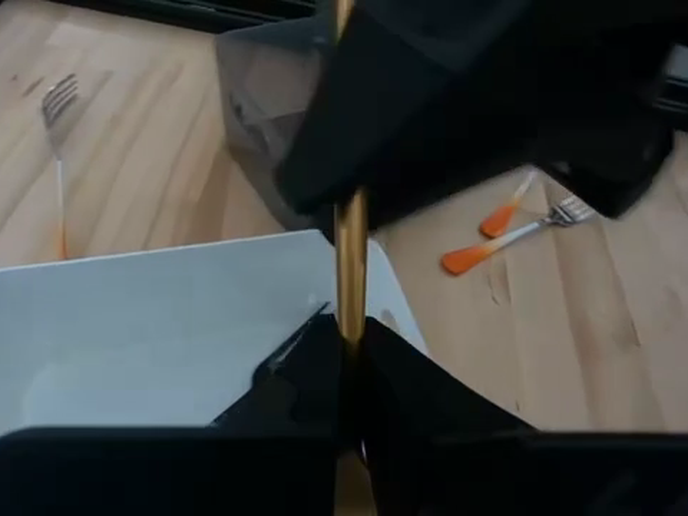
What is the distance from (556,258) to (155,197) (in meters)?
0.305

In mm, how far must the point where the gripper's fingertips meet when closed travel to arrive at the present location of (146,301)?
159

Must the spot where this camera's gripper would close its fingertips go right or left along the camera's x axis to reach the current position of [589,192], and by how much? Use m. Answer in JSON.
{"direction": "right", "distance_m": 0.083}

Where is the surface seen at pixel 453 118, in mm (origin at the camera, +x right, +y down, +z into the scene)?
(19, -25, 85)

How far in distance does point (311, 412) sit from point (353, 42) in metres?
0.066

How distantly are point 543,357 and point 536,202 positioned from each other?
0.145m

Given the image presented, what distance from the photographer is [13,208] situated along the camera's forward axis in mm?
295

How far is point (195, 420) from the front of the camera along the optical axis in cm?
23.9

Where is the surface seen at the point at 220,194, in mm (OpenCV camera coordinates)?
(-92, -47, 338)

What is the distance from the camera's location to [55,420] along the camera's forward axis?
8.81 inches

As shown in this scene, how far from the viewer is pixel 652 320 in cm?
35.1

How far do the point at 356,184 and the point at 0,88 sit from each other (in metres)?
0.409

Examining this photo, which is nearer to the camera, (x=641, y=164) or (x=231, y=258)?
(x=641, y=164)

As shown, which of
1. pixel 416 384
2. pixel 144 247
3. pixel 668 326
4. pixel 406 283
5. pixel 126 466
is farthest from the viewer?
pixel 668 326

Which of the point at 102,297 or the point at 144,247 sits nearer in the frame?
the point at 102,297

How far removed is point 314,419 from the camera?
0.060 meters

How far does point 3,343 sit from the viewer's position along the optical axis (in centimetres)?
20.3

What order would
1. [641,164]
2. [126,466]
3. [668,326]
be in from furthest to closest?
1. [668,326]
2. [641,164]
3. [126,466]

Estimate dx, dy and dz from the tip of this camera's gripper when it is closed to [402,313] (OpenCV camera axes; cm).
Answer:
(2.5, 0.6, 11.0)

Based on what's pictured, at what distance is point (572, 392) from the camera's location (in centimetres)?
30.2

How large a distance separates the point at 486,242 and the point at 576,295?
0.243 ft

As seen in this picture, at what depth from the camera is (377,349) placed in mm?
87

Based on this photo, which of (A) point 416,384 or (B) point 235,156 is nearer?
(A) point 416,384

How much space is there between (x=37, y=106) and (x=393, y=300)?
0.329m

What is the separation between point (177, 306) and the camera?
24.2 cm

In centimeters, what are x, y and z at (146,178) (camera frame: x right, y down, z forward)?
(-14.6, -5.9, 33.3)

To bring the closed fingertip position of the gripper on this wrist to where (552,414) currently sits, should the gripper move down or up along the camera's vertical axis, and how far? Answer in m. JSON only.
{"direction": "down", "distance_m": 0.076}
